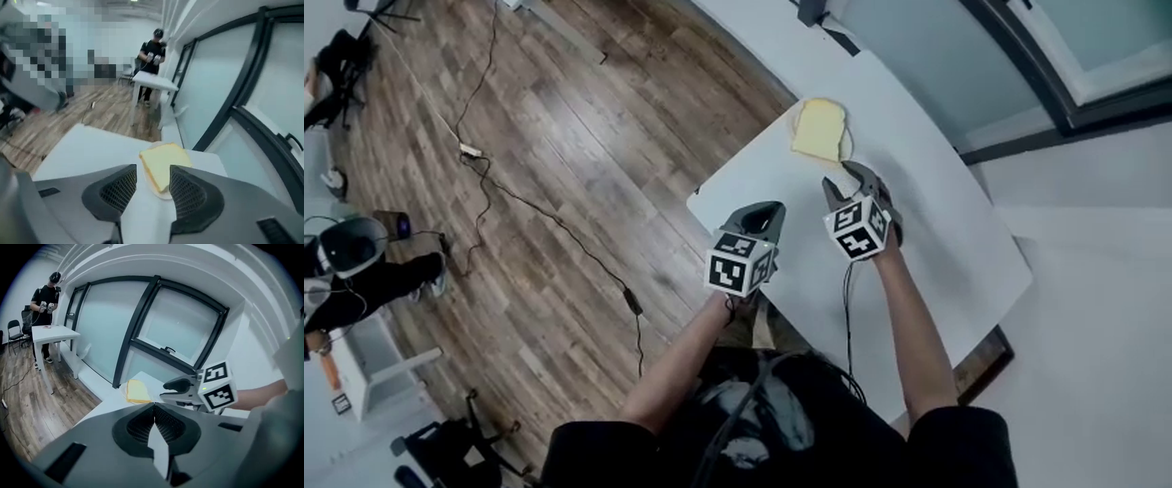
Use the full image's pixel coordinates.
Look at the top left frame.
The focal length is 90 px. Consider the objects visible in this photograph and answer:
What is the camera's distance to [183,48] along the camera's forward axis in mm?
2162

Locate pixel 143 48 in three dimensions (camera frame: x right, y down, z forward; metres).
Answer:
(-0.171, -1.364, 1.436)

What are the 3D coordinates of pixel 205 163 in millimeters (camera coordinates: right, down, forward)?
(198, 154, 291)

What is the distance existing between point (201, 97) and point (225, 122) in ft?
2.08

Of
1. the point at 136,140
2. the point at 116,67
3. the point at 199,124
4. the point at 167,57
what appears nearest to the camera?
the point at 136,140

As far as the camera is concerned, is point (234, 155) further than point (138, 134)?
No

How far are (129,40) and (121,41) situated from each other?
0.30m

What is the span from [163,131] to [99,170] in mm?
1361

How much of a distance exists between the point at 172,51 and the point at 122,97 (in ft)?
6.94

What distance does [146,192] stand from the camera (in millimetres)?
186

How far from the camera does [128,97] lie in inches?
95.50

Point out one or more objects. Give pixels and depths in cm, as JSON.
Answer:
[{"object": "plate", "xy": [165, 195], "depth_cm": 18.5}]

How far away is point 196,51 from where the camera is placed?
59.49 inches

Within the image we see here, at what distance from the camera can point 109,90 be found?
8.555ft

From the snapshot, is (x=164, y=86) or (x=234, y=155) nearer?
(x=234, y=155)

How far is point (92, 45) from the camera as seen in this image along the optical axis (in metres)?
2.74

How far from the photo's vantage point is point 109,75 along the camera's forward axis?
3361 millimetres

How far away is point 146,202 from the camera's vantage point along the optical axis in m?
0.17
